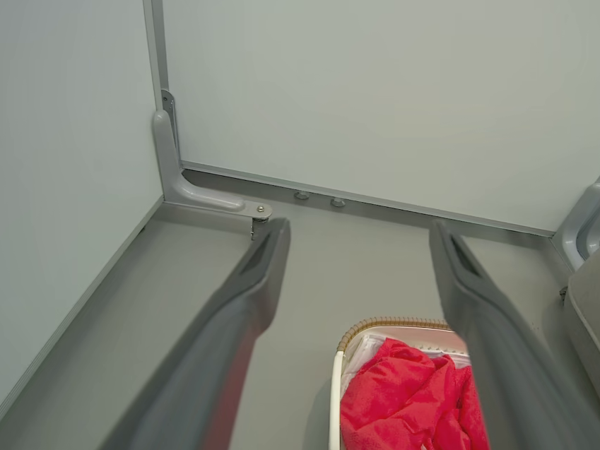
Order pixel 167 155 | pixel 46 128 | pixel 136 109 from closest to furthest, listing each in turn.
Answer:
pixel 46 128, pixel 136 109, pixel 167 155

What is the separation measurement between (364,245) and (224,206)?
31.7 centimetres

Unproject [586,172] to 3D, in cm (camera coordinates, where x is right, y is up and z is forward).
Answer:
(64.1, 11.6, 67.8)

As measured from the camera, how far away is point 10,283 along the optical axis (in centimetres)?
39.0

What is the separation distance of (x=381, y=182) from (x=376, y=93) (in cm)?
20.6

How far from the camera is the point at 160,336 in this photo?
0.581 meters

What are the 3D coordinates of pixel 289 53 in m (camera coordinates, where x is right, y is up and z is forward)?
(-0.019, 0.315, 0.625)

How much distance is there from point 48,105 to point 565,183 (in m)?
0.924

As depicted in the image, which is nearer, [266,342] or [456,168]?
[266,342]

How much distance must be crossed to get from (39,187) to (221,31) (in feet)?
1.313

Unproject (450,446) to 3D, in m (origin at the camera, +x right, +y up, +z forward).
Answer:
(0.172, -0.255, 0.378)

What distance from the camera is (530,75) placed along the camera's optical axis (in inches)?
22.79

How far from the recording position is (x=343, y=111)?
678 millimetres

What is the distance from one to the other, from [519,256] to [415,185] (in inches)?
13.73

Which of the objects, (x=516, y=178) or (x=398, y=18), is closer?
(x=398, y=18)

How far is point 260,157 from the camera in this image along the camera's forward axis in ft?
2.530

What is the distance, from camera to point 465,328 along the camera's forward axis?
78 mm

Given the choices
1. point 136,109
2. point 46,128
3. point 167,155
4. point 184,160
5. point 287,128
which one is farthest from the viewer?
point 184,160

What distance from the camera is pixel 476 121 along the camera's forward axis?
0.649 meters

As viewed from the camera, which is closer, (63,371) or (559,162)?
(63,371)

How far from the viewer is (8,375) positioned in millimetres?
412

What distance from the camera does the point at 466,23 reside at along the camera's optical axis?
21.46 inches

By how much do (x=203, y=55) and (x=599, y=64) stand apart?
740mm
